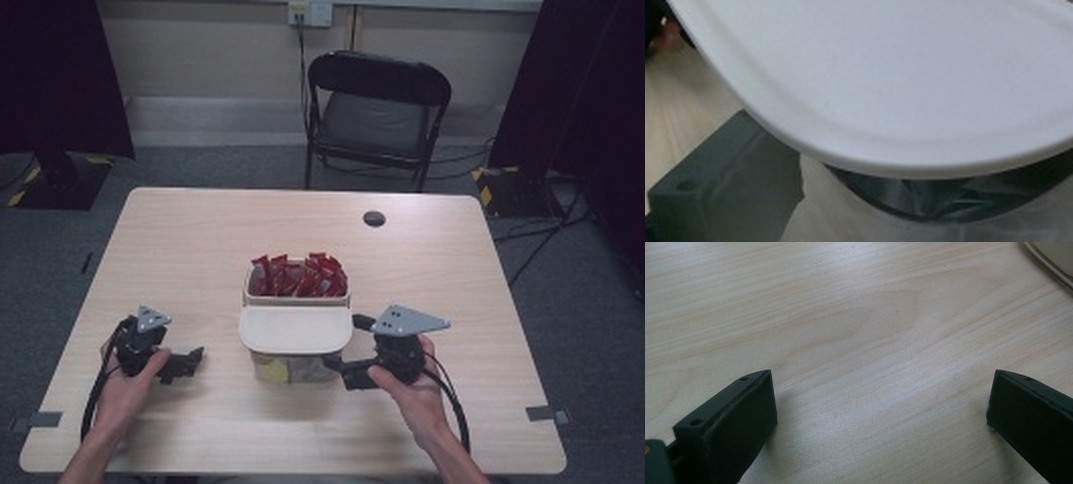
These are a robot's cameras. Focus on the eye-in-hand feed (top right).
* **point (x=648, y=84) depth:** 35.2 cm
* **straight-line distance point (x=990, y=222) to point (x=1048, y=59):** 4.1 cm
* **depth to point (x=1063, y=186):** 9.6 cm
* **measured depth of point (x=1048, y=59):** 8.4 cm
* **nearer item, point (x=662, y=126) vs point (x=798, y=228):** Point (x=798, y=228)
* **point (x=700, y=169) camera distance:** 7.5 cm
